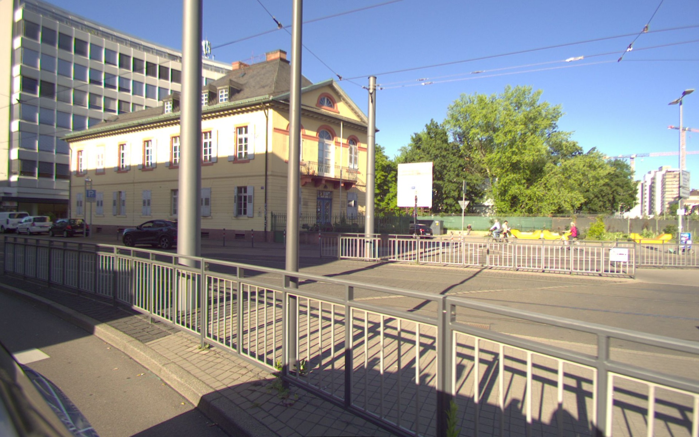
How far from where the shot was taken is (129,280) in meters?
8.68

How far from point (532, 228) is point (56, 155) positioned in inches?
2330

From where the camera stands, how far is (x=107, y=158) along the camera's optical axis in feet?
108

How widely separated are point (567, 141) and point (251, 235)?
53.0 m

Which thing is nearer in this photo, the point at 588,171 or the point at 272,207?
the point at 272,207

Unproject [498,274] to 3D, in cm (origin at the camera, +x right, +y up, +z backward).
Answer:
(443, -159, -1041)

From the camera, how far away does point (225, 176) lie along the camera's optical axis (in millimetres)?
25533

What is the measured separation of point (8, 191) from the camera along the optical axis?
1599 inches

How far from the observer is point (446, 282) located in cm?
909

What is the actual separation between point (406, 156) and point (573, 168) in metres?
23.8

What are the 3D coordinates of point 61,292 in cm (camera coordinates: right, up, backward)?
(-546, -141, -702)

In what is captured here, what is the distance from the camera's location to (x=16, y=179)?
42.7 metres

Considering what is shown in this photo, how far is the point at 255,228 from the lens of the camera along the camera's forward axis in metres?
24.2

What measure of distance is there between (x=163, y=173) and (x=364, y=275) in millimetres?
24574

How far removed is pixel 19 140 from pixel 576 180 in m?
70.2

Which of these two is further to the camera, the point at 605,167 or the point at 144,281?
the point at 605,167

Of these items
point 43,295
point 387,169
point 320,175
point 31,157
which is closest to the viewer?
point 43,295

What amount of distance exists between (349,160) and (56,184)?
4022 centimetres

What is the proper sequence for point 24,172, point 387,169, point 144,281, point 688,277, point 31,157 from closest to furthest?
point 144,281 < point 688,277 < point 31,157 < point 24,172 < point 387,169

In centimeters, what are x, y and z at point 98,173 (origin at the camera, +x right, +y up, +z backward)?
(-2272, 396, -3353)

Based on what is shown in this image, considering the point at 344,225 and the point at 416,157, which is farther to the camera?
the point at 416,157

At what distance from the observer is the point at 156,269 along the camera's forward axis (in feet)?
35.9

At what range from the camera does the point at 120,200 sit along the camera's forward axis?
1257 inches
